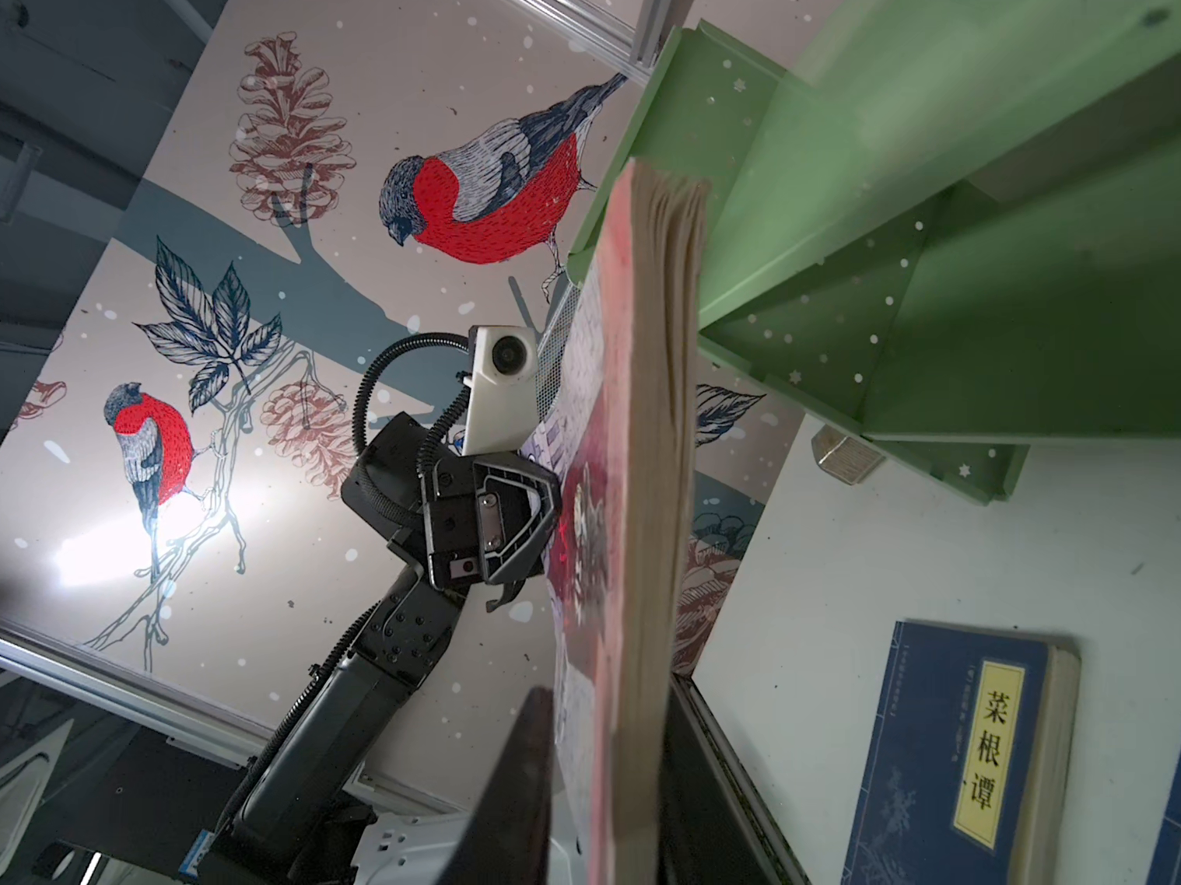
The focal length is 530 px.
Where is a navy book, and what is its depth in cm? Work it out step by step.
Position in the image: (967, 760)
Edge pixels: (869, 750), (1065, 778)
Apparent span = sqrt((1065 - 869)^2 + (778 - 750)^2) = 198 px
Real span: about 12.4 cm
Distance from the camera = focal length * real span / apparent span = 530 * 12.4 / 198 = 33.2 cm
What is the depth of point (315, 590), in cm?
72.1
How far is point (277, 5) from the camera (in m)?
0.715
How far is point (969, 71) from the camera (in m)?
0.125
